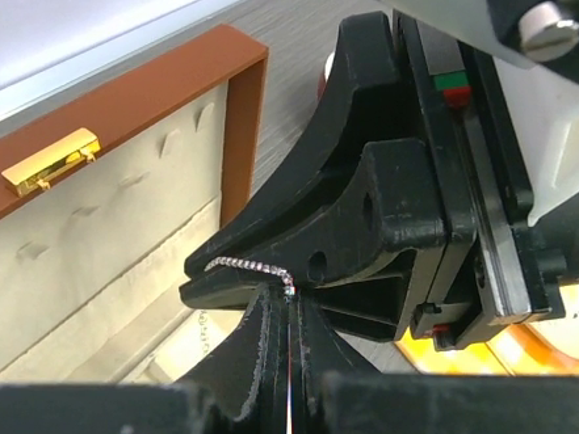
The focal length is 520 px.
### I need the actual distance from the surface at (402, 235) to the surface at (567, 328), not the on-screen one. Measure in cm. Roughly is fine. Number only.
51

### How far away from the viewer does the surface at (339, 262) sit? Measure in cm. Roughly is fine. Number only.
12

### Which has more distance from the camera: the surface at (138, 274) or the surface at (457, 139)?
surface at (138, 274)

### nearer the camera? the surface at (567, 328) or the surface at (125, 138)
surface at (125, 138)

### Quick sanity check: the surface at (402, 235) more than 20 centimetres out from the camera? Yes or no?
no

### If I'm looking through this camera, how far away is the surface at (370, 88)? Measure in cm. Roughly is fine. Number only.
11

